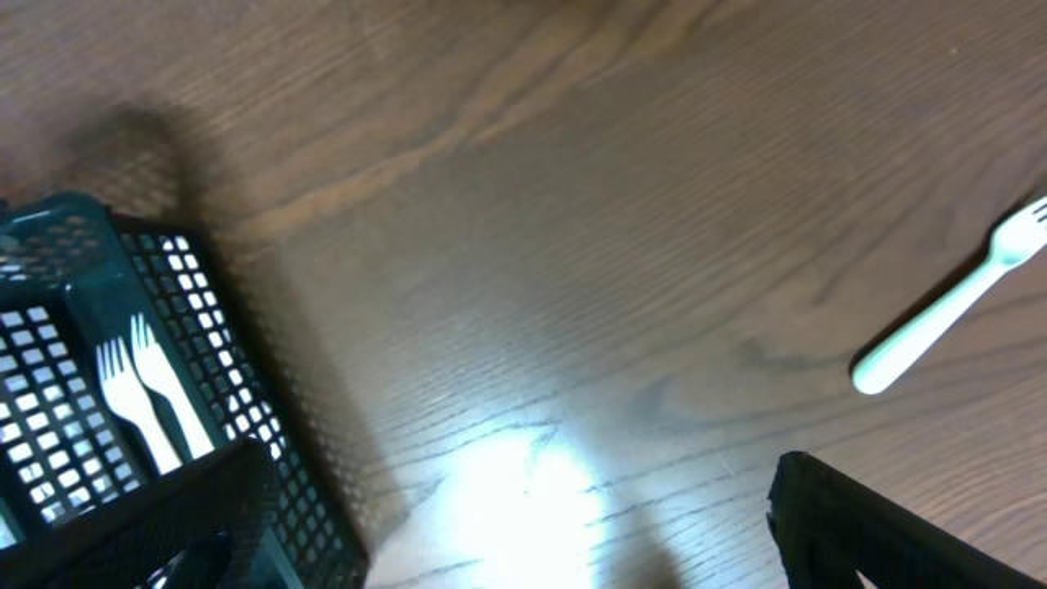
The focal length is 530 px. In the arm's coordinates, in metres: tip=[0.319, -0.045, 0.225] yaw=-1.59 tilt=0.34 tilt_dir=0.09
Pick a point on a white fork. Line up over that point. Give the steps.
White fork: pixel (157, 375)
Where the gripper would land: (536, 314)
Error right in the picture ≈ -0.241 m
Error up in the picture ≈ -0.041 m
Picture right, in the arm's axes = (cos(yaw), sin(yaw)) = (cos(-1.59), sin(-1.59)) = (-0.019, -1.000)
Picture up, in the arm's axes = (-sin(yaw), cos(yaw)) = (1.000, -0.019)
Move = error right * picture right + error up * picture up = -0.241 * (-0.019, -1.000) + (-0.041) * (1.000, -0.019) = (-0.036, 0.242) m
New position = tip + move = (0.319, -0.045) + (-0.036, 0.242) = (0.283, 0.197) m
Distance to move = sqrt((-0.036)^2 + 0.242^2) = 0.245 m
Lined up already (within 0.02 m)? 0.245 >= 0.02, so no
